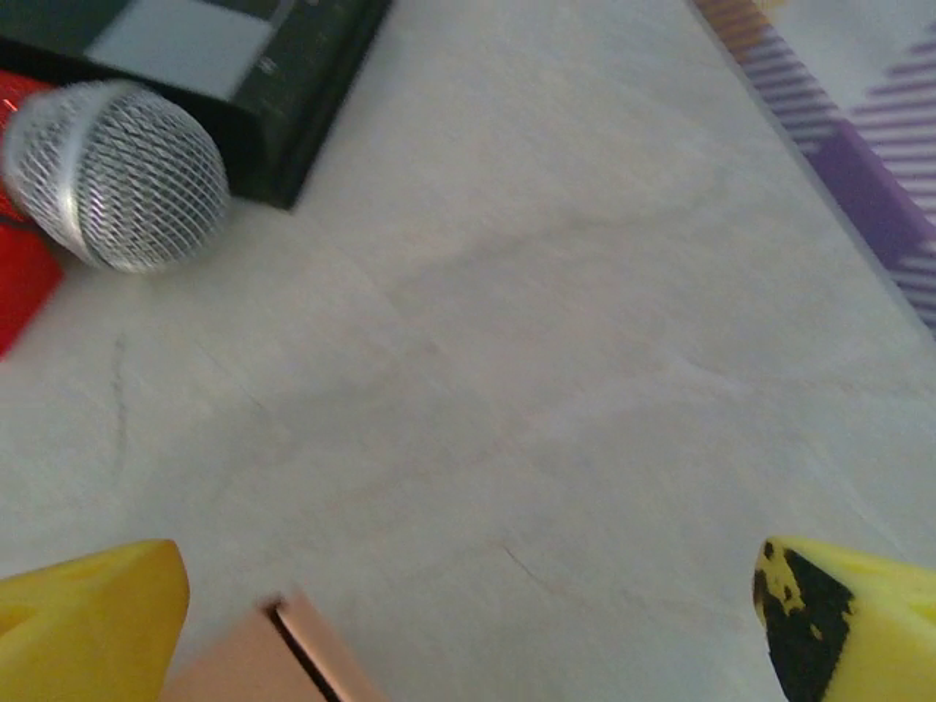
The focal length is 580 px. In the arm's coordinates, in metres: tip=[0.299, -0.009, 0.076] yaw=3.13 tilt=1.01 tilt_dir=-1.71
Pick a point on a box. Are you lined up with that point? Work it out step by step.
Box: pixel (284, 654)
Where the gripper would land if lowered straight down: (418, 617)
Offset right in the picture: about -0.029 m
Offset up in the picture: about -0.011 m
Picture right, in the arm's axes = (cos(yaw), sin(yaw)) = (cos(3.13), sin(3.13)) = (-1.000, 0.012)
Picture up, in the arm's axes = (-sin(yaw), cos(yaw)) = (-0.012, -1.000)
Move = offset right * picture right + offset up * picture up = -0.029 * (-1.000, 0.012) + (-0.011) * (-0.012, -1.000) = (0.029, 0.011) m
New position = tip + move = (0.299, -0.009) + (0.029, 0.011) = (0.328, 0.002) m
Length of the move = sqrt(0.029^2 + 0.011^2) = 0.031 m
Lined up (within 0.02 m)? 0.031 >= 0.02, so no
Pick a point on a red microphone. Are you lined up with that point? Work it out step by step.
Red microphone: pixel (31, 274)
Where the gripper would land if lowered straight down: (418, 617)
Offset right in the picture: about -0.115 m
Offset up in the picture: about 0.084 m
Picture right, in the arm's axes = (cos(yaw), sin(yaw)) = (cos(3.13), sin(3.13)) = (-1.000, 0.012)
Picture up, in the arm's axes = (-sin(yaw), cos(yaw)) = (-0.012, -1.000)
Move = offset right * picture right + offset up * picture up = -0.115 * (-1.000, 0.012) + 0.084 * (-0.012, -1.000) = (0.114, -0.085) m
New position = tip + move = (0.299, -0.009) + (0.114, -0.085) = (0.413, -0.094) m
Length of the move = sqrt(0.114^2 + (-0.085)^2) = 0.142 m
Lined up (within 0.02 m)? 0.142 >= 0.02, so no
